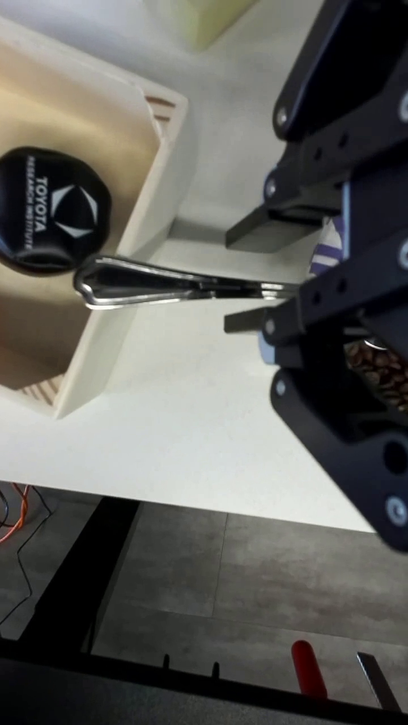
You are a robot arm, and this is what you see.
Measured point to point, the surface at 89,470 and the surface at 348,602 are 119.8 centimetres apart.
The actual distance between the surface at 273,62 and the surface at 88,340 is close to 17.1 centimetres.
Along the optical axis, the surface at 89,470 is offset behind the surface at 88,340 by 6.9 centimetres.
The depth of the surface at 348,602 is 115.1 centimetres.
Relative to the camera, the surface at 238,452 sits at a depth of 22.7 centimetres.
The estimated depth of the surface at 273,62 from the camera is 21.0 centimetres.
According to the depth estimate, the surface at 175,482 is 22.9 centimetres from the camera.
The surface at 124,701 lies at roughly 24.5 centimetres from the camera.
